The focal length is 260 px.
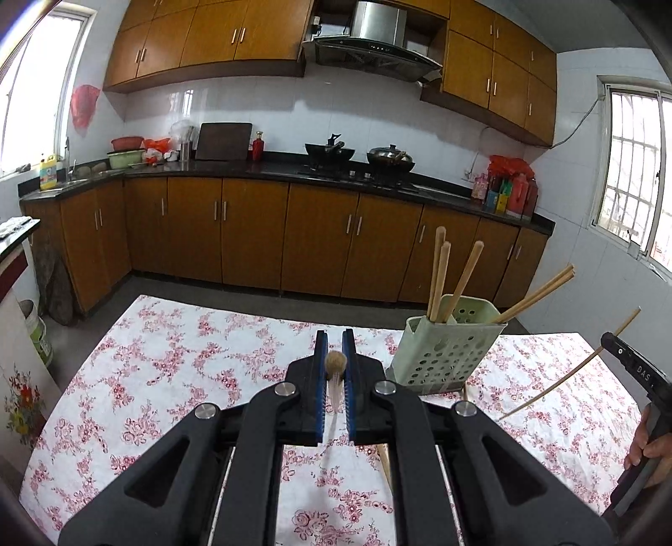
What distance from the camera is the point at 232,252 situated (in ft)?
4.860

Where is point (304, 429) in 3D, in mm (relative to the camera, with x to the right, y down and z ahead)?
(-9, 44, 63)

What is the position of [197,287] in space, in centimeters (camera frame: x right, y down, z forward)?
(-93.5, 9.6, 157.7)

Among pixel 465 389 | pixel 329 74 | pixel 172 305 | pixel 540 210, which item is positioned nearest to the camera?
pixel 465 389

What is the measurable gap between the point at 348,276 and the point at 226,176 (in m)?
0.937

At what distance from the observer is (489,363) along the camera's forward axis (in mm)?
426

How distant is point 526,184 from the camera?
4.978 ft

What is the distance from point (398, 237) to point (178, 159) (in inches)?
68.76

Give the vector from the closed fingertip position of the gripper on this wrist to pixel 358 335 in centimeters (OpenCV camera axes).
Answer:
(4.2, 7.7, 32.5)

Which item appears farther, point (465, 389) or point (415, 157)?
point (415, 157)

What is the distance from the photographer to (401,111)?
1645mm

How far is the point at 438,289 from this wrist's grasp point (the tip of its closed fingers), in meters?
0.141

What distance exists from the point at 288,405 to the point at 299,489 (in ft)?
0.758

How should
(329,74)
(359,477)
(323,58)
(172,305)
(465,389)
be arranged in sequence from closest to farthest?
(359,477), (465,389), (172,305), (323,58), (329,74)

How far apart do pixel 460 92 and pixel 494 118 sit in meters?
0.398

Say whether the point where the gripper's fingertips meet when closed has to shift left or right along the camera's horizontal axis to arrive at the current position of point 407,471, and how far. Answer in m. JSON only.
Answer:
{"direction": "right", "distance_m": 0.016}

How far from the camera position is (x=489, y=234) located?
4.943 ft

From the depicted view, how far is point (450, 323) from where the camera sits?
0.279 m

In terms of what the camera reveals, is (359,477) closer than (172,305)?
Yes

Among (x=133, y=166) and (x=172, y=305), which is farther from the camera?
(x=133, y=166)

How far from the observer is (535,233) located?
1508 millimetres

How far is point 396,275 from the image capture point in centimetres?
161.9

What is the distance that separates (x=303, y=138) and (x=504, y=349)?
1.806 meters

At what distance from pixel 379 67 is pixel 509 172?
1287mm

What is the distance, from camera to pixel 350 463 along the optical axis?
9.43 inches

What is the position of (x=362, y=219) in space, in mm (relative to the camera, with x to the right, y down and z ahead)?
(152, -304, 1436)

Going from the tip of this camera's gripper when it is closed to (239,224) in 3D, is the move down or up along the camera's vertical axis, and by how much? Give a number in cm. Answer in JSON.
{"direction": "up", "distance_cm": 31.3}
